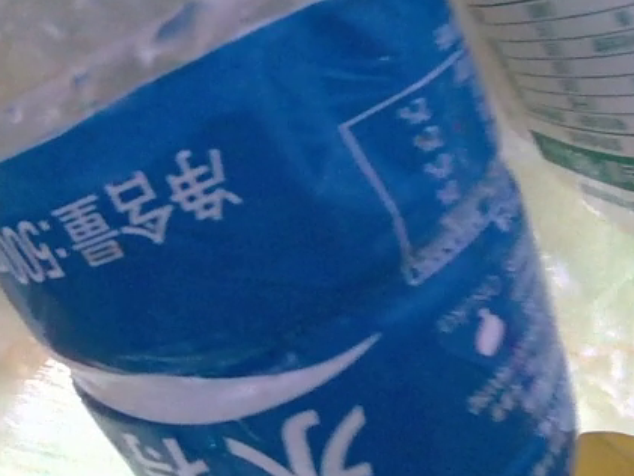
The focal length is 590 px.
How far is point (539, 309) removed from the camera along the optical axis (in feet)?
0.23

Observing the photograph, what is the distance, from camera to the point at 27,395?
10.9 cm

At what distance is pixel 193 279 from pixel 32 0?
0.07m

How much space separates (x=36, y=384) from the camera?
0.11 meters

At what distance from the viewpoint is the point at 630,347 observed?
15.1cm

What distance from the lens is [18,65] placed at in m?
0.09

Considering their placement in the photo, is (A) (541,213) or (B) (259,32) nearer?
(B) (259,32)

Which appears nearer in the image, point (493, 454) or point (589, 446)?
point (493, 454)

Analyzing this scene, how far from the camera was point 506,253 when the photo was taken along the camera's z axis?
6.4cm

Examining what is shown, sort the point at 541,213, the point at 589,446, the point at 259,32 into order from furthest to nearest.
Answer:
the point at 541,213 > the point at 589,446 > the point at 259,32

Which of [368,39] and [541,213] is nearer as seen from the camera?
[368,39]

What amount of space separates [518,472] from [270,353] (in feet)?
0.11

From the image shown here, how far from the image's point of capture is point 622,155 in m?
0.09

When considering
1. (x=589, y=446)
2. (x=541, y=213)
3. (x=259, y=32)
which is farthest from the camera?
(x=541, y=213)

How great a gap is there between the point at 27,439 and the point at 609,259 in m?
0.13

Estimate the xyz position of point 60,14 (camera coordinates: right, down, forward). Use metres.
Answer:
(-0.043, -0.037, 0.095)

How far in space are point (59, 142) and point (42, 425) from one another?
8.4cm

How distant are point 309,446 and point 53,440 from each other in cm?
7.8

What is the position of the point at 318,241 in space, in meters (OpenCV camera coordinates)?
(0.000, 0.000, 0.051)

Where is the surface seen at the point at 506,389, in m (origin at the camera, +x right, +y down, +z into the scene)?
(0.020, 0.016, 0.064)

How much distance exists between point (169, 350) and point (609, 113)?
0.231 ft

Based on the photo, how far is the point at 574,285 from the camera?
0.14 metres

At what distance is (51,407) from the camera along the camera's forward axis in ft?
0.36
